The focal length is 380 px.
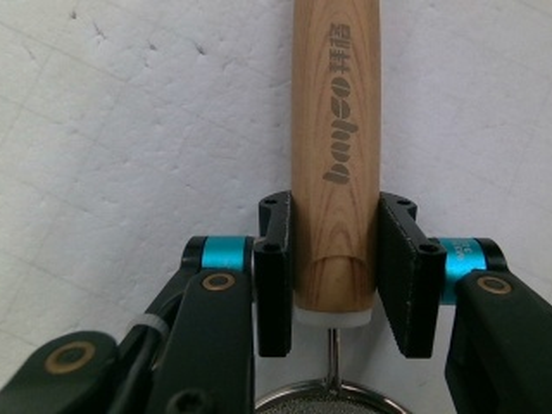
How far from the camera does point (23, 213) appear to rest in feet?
0.369

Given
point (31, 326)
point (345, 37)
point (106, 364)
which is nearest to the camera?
point (106, 364)

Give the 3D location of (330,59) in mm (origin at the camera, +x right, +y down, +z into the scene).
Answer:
(12, -33, 83)

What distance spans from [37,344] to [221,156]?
7.5cm

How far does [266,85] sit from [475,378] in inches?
3.62

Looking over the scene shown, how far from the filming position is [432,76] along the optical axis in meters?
0.113

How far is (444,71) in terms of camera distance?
0.372ft

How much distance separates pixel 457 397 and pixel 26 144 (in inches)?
5.04

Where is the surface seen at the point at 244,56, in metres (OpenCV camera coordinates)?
(-0.010, -0.046, 0.115)

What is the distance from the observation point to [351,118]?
83 millimetres

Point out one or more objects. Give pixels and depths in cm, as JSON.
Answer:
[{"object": "wooden-handled strainer", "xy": [335, 156], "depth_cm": 8.3}]

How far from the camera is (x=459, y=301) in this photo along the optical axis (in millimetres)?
66

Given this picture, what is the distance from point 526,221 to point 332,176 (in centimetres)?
7.1

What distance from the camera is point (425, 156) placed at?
0.367 ft

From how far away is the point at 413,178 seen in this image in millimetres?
111

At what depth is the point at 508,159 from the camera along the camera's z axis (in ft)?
0.366

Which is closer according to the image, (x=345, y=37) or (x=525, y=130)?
(x=345, y=37)

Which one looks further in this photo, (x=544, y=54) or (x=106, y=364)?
(x=544, y=54)
